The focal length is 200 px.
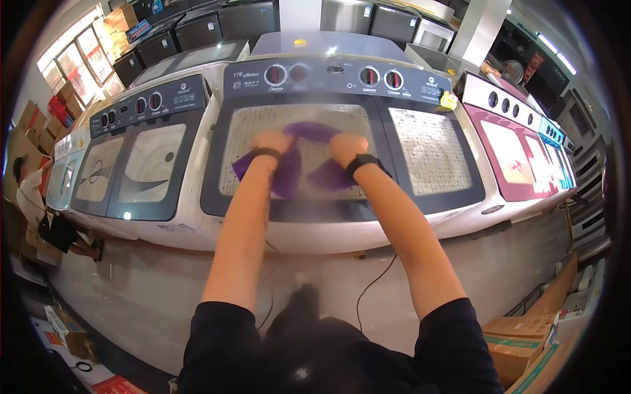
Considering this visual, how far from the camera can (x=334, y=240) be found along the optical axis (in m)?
1.227

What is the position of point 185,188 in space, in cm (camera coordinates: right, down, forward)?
(-36.1, -1.4, 51.1)

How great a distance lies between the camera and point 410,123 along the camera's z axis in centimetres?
56.6

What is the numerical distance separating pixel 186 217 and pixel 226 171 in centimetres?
21.0

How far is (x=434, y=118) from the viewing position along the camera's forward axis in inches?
22.89

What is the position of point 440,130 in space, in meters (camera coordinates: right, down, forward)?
(0.449, -0.216, 0.565)

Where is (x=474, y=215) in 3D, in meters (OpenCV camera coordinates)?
(0.646, 0.089, 0.591)

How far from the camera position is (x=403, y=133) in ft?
1.816

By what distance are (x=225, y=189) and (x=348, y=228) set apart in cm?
88.1

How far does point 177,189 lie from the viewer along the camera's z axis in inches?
18.74

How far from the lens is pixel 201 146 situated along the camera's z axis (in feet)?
1.913

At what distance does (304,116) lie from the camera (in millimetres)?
563

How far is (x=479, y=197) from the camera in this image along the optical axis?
49.9 cm

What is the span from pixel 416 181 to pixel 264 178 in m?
0.401

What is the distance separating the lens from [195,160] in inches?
21.96
